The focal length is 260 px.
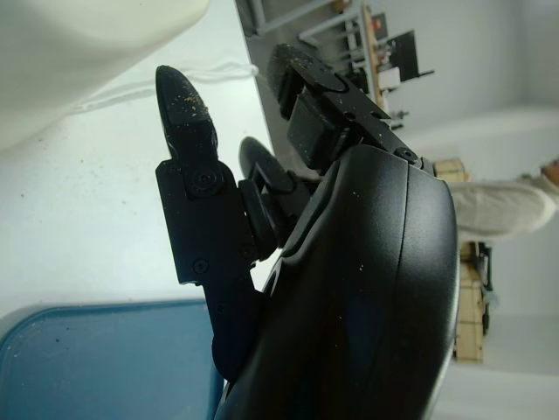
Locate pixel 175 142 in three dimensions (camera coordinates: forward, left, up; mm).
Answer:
(79, 28, 19)

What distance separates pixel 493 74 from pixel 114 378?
3885 mm

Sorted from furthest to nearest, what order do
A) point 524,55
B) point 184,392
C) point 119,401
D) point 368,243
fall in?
point 524,55, point 184,392, point 119,401, point 368,243

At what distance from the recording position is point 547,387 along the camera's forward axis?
87.22 inches

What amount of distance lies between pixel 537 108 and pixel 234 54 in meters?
3.543

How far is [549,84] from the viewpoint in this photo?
2534 millimetres

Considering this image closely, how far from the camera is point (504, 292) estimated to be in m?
2.802

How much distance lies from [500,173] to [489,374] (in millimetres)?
2004

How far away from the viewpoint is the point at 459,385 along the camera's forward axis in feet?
8.171

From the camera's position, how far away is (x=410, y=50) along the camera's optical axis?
8.987 ft

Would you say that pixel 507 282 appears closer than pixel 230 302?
No

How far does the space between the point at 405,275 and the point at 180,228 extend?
0.058 m

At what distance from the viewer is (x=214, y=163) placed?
3.11 inches

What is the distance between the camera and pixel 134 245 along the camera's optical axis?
0.260 meters

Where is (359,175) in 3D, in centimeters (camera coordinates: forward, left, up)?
(7.0, -2.4, 0.8)

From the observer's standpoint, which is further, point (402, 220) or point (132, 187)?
point (132, 187)

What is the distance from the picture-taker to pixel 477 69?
110.18 inches

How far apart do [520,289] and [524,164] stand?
4.344ft

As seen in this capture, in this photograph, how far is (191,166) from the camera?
7.8cm

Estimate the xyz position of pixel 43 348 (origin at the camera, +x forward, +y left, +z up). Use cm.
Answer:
(18.4, 16.3, -10.3)

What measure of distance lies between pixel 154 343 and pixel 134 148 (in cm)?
19.9

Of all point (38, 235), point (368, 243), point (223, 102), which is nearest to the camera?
point (368, 243)

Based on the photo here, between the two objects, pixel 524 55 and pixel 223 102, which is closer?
pixel 223 102
